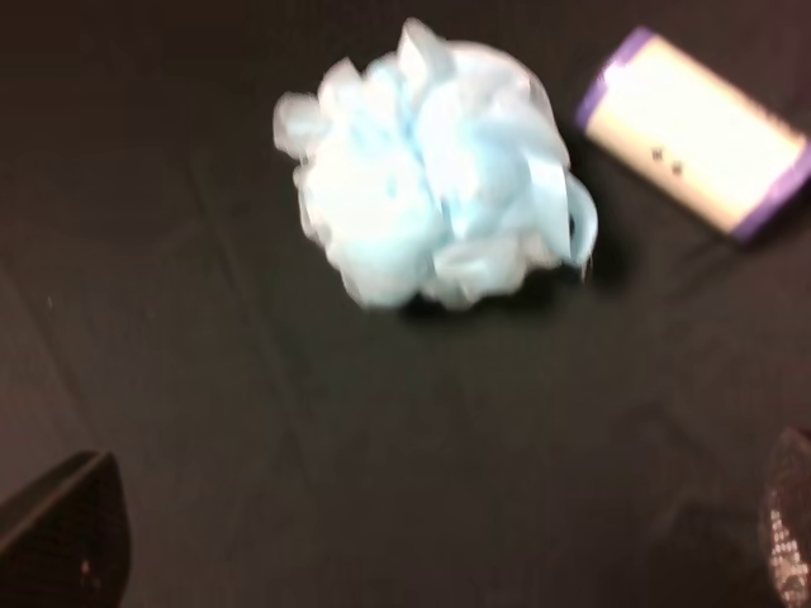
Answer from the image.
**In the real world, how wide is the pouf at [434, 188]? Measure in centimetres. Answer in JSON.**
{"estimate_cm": 13.8}

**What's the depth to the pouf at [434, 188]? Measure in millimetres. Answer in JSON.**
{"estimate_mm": 364}

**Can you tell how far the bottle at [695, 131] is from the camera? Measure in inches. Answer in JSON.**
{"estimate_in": 15.8}

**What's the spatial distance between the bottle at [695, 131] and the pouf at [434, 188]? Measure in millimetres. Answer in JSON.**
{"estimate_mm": 145}

